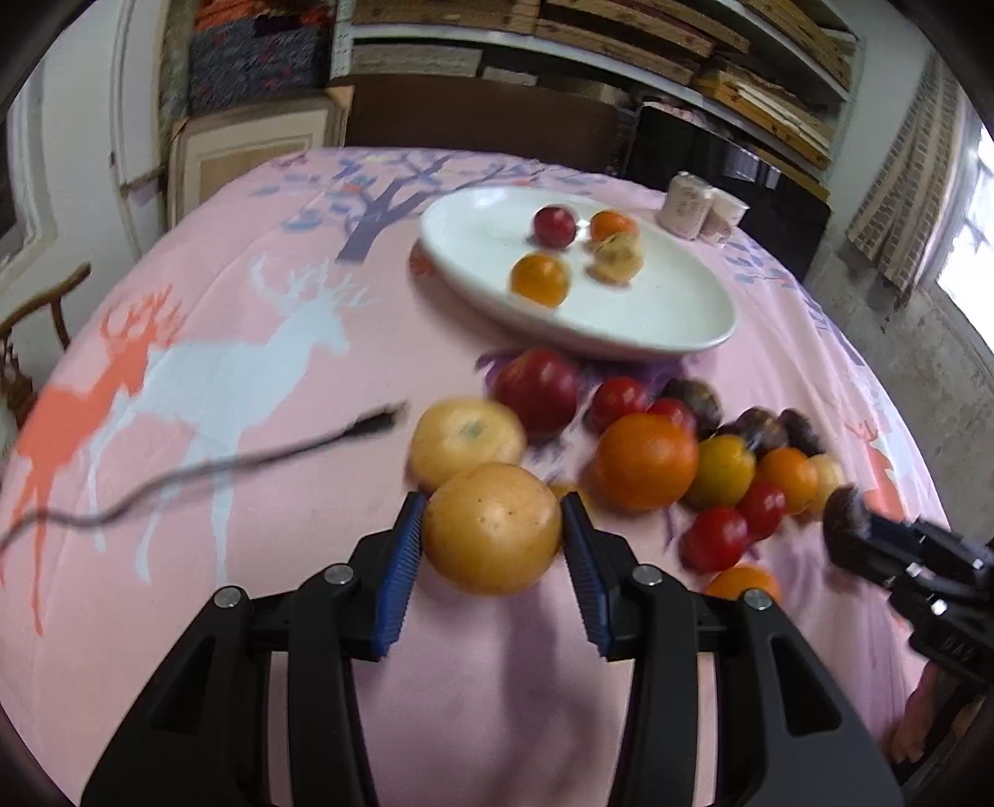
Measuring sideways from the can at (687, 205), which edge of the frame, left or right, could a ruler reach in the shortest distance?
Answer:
Right
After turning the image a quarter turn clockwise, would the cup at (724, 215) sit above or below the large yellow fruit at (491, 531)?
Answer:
Below
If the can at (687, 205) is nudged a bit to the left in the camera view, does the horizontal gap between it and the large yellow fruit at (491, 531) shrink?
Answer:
Yes
